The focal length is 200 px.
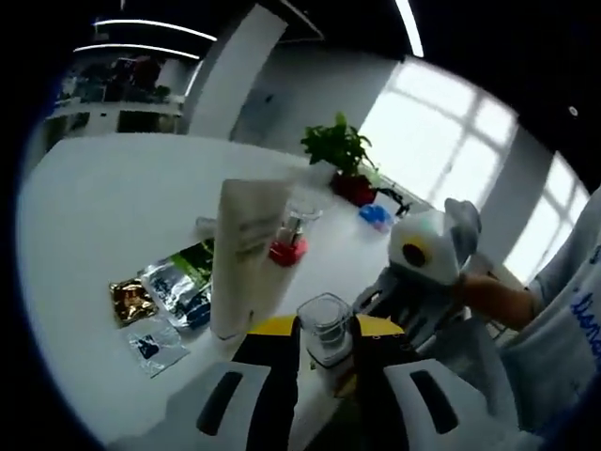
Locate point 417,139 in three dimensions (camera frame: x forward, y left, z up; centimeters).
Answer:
(183.5, -106.7, 100.9)

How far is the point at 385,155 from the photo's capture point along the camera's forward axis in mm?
2049

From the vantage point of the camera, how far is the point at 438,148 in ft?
5.72

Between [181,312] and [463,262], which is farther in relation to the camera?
[181,312]

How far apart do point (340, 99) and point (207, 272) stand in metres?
2.57

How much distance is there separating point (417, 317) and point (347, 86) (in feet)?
8.83

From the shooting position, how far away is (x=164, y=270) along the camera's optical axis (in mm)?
208

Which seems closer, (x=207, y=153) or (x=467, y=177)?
(x=207, y=153)

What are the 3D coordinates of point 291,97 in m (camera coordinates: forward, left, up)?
(2.355, 0.410, 1.913)

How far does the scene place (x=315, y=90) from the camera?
220.6 centimetres

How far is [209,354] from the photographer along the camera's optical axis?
158 millimetres

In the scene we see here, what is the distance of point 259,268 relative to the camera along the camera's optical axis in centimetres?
14.4

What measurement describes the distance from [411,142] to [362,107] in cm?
73.5

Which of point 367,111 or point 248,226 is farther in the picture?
point 367,111

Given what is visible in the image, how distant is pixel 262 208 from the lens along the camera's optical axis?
0.11 m

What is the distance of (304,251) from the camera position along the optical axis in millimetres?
180

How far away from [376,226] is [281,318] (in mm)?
736

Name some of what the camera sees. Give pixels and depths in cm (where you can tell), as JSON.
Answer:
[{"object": "tall white tube", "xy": [245, 256], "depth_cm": 11.9}, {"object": "red-collared pump bottle", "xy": [286, 247], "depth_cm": 16.6}, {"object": "potted plant", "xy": [340, 170], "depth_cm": 100.7}, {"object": "white table", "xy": [113, 207]}]
